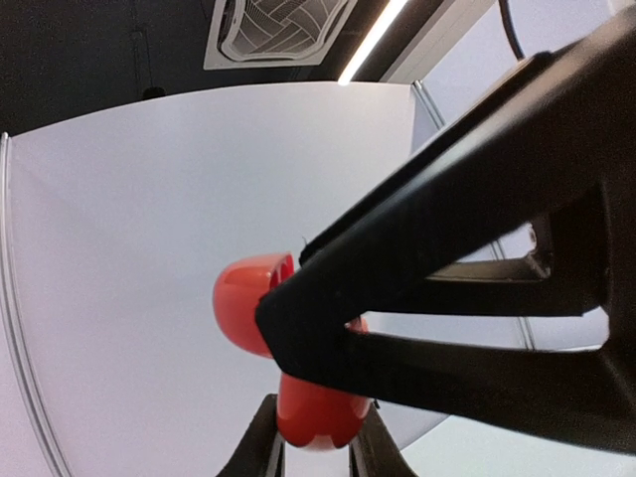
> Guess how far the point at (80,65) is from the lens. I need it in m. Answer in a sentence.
Measured from the camera, the point at (80,65) is 1.566 m away.
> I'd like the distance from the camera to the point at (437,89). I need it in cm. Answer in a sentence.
The point at (437,89) has a depth from the camera of 98.2 cm.
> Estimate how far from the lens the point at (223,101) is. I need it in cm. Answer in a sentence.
The distance between the lens and the point at (223,101) is 74.5 cm.
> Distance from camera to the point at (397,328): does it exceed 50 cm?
yes
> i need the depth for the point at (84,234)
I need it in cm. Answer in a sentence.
Seen from the camera, the point at (84,234) lies at a depth of 55.9 cm.
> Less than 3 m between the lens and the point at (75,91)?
yes
